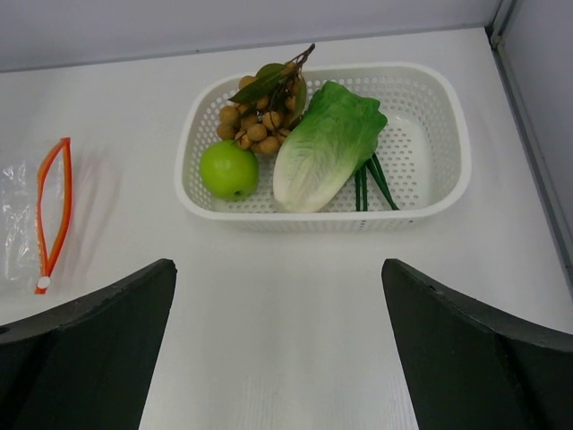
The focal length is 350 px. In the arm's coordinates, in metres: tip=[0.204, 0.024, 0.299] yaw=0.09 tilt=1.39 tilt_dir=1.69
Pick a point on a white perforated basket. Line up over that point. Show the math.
White perforated basket: pixel (440, 99)
Spot straight below the gripper: (316, 358)
Gap right in the image ≈ 0.181 m
Gap up in the image ≈ 0.301 m
Image right, in the arm's axes = (cos(yaw), sin(yaw)) = (cos(0.09), sin(0.09)) = (0.996, 0.090)
Image up, in the arm's axes = (-sin(yaw), cos(yaw)) = (-0.090, 0.996)
Move = gap right × image right + gap up × image up = 0.181 × (0.996, 0.090) + 0.301 × (-0.090, 0.996) = (0.153, 0.316) m
Target = tip + move = (0.204, 0.024) + (0.153, 0.316) = (0.357, 0.340) m
Length of the move = √(0.153² + 0.316²) = 0.351 m
Already lined up (within 0.02 m)? 0.351 ≥ 0.02, so no
